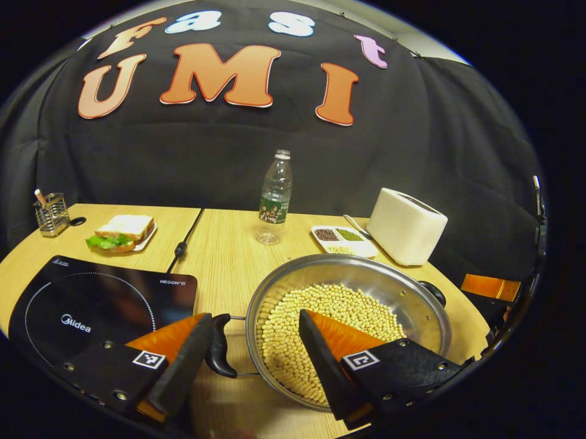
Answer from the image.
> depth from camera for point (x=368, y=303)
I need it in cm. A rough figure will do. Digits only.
28
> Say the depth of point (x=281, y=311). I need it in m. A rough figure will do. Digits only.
0.23
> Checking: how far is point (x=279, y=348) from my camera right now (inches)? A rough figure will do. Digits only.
7
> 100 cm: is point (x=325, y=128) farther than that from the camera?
No
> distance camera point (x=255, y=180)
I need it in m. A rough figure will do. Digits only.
0.66
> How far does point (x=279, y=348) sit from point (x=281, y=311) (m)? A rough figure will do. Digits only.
0.06
